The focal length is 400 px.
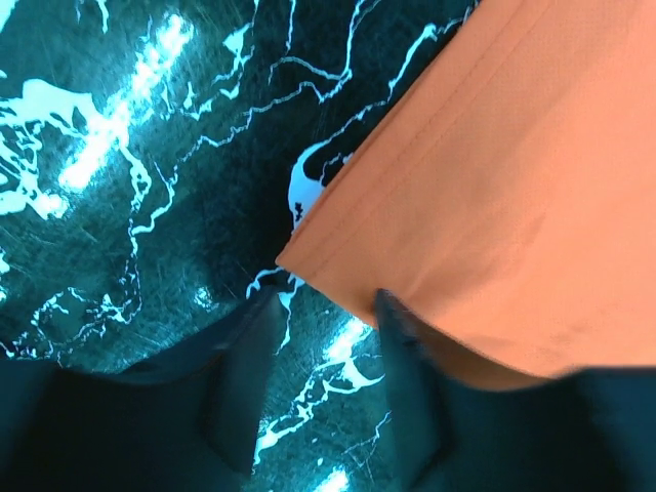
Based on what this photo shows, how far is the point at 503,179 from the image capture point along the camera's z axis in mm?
142

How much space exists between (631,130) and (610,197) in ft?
0.081

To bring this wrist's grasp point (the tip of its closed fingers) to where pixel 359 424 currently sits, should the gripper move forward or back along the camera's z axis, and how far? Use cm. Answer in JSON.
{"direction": "forward", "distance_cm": 3.7}

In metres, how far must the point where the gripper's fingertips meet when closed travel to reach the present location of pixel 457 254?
0.053

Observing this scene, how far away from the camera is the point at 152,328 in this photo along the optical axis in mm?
150

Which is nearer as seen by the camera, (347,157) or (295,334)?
(347,157)

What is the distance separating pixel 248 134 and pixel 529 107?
0.095m

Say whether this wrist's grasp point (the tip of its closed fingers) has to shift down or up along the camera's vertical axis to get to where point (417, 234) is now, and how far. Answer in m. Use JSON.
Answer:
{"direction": "up", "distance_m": 0.025}

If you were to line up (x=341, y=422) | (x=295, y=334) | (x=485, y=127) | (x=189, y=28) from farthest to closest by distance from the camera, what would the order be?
1. (x=341, y=422)
2. (x=295, y=334)
3. (x=485, y=127)
4. (x=189, y=28)

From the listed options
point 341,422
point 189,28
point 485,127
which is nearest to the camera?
point 189,28

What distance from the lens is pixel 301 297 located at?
0.155 metres

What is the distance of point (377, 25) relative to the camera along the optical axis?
12.1 cm

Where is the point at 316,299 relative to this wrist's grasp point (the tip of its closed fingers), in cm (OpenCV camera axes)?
(-0.3, 0.0, 0.7)

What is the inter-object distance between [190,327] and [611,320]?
18.3 centimetres

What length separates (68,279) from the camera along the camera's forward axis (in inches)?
5.42

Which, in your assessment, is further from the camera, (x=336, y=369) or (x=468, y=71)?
(x=336, y=369)

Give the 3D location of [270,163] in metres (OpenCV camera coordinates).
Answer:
(-0.020, -0.029, 0.133)

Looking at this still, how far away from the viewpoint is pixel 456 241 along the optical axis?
14.9cm

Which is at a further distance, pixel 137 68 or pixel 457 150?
pixel 457 150

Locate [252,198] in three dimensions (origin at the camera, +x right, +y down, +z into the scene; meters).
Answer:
(-0.026, -0.018, 0.136)

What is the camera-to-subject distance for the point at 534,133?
0.453 feet

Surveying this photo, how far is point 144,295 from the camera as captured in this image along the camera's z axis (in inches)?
5.68

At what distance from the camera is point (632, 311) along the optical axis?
0.179m

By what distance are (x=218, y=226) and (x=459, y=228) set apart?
0.087m

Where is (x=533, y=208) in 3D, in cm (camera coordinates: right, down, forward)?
(7.6, -1.5, 14.9)

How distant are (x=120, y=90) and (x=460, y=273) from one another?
0.430ft

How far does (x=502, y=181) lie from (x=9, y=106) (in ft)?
0.520
